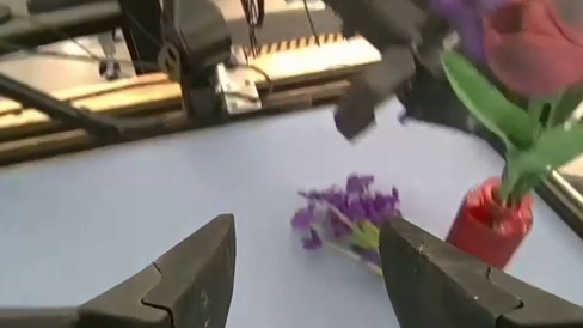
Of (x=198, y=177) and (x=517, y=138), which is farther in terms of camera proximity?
(x=198, y=177)

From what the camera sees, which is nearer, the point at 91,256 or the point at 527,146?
the point at 527,146

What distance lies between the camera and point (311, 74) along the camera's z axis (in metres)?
0.653

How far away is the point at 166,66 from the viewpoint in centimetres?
52.5

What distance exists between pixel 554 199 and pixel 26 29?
35.24 inches

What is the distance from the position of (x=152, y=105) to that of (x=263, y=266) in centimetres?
32.7

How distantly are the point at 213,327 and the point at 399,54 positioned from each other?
0.624ft

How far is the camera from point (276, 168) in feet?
1.690

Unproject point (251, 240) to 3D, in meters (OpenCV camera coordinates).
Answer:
(-0.045, 0.085, 0.432)

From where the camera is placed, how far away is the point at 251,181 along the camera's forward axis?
0.498 meters

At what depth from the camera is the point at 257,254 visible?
0.418 m

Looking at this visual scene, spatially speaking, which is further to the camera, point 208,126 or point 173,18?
point 208,126

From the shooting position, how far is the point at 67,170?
518 mm

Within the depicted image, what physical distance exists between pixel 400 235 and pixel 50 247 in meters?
0.456

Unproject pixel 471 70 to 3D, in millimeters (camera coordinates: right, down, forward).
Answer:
(98, -51, 217)

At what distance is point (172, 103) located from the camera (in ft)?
1.963

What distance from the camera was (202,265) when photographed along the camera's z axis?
0.243 ft

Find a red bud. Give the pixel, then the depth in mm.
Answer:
[538,28], 187 mm
